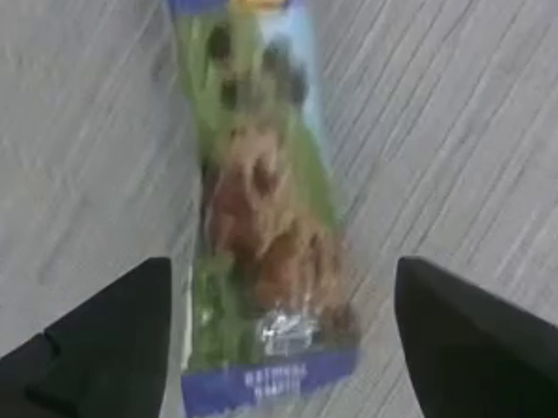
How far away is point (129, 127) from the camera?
0.451 feet

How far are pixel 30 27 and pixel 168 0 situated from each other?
1.49 inches

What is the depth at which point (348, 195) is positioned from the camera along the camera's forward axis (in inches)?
5.72

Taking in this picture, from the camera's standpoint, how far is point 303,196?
123 mm

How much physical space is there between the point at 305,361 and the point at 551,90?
0.09 m

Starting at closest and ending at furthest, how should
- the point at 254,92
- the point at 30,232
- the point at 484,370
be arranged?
the point at 484,370 < the point at 254,92 < the point at 30,232

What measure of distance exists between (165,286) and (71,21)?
0.07m

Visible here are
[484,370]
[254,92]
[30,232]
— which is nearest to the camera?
[484,370]

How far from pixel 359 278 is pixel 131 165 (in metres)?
0.06

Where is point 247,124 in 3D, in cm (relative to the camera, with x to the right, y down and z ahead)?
(-0.6, -1.7, 11.8)

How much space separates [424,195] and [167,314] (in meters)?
0.07

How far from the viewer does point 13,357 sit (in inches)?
2.64

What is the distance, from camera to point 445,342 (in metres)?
0.09

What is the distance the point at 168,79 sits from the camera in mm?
137

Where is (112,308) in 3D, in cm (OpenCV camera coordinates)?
(-2.3, 1.4, 8.2)

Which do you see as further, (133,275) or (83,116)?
(83,116)

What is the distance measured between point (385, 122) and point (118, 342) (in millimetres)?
92

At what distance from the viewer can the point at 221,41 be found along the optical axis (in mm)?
116

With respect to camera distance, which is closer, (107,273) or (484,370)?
(484,370)

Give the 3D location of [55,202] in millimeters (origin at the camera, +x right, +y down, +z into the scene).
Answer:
(-52, -2, 138)

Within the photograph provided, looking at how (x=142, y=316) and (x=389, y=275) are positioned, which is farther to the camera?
(x=389, y=275)

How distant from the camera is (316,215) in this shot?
4.94 inches

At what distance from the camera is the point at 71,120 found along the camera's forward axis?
13.6 cm
